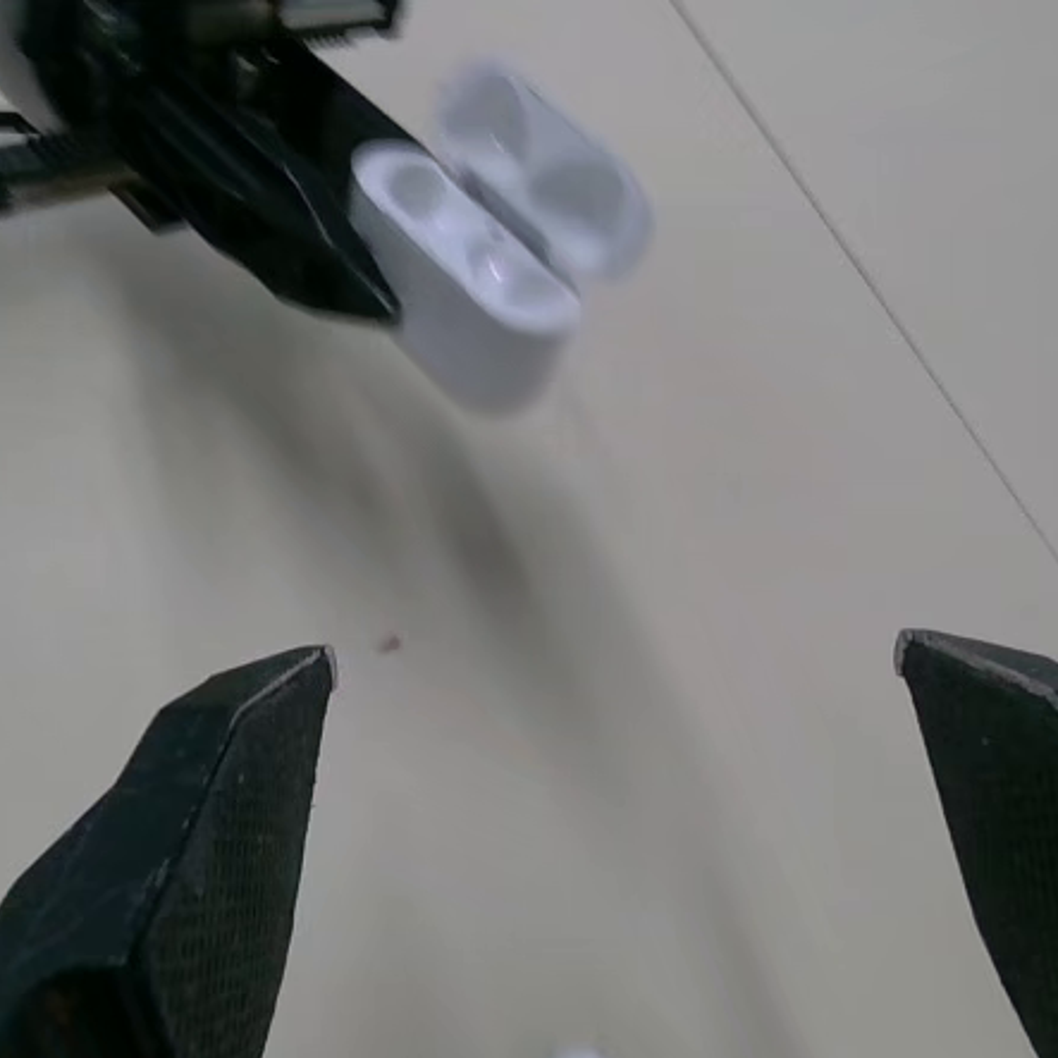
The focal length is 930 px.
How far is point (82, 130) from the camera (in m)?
0.193
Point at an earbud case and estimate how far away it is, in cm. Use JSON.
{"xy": [486, 228], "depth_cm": 16.4}
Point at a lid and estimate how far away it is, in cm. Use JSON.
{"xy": [550, 180], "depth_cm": 16.9}
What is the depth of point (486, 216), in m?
0.165
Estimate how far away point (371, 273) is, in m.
0.168
